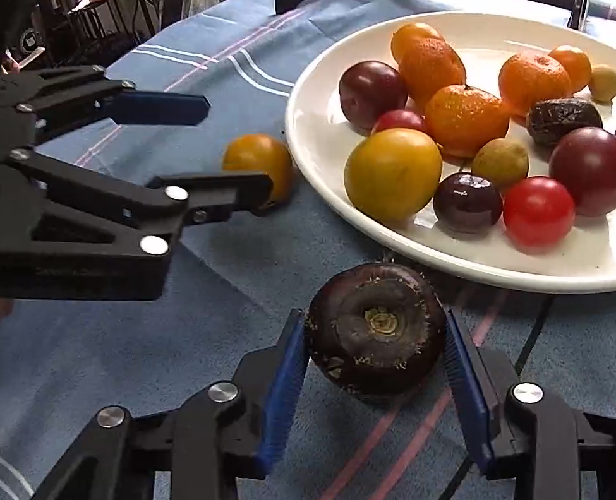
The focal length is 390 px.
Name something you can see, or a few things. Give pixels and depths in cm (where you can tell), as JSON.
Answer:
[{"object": "thin black cable", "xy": [527, 347]}, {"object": "dark round fruit", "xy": [376, 326], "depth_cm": 11.0}]

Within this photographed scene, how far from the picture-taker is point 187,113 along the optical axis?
19.6 cm

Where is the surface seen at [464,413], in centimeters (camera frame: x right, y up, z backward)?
(3.6, -4.1, -8.3)

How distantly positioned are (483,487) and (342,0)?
44.8cm

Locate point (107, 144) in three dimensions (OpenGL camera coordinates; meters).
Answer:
(-0.175, 0.084, -0.292)

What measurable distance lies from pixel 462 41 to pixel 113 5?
3136mm

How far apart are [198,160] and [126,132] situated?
0.078 meters

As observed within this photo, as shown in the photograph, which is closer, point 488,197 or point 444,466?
point 444,466

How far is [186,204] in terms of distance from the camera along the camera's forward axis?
0.126 m

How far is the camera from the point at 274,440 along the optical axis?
7.7 cm

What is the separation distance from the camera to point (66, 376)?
0.163 m

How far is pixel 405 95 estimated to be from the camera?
0.197 meters

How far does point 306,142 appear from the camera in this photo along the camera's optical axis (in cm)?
18.6

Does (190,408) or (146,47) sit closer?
(190,408)

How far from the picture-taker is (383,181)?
145mm

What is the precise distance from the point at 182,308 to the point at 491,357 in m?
0.138

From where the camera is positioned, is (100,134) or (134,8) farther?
(134,8)

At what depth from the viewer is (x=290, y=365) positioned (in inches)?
3.87
